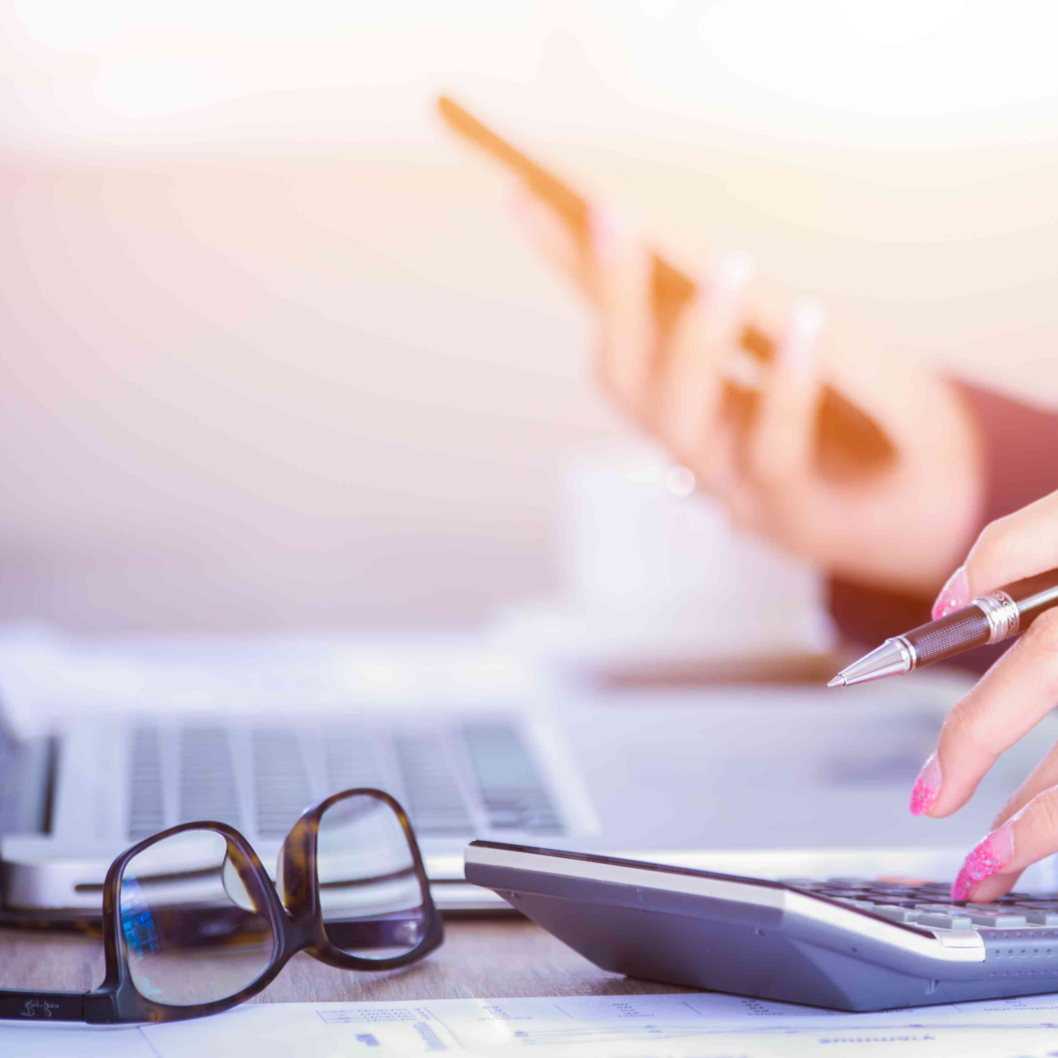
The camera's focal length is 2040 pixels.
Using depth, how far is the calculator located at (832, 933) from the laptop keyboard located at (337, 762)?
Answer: 0.249 m
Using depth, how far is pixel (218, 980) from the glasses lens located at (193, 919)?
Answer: 0.015 m
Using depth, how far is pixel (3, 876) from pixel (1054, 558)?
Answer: 0.274 m
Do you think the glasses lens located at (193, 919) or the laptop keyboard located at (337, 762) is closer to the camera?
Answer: the glasses lens
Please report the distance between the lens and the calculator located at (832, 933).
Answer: 0.424 m
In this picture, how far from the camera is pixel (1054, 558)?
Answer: 0.495 m
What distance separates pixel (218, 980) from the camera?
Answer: 0.454 m
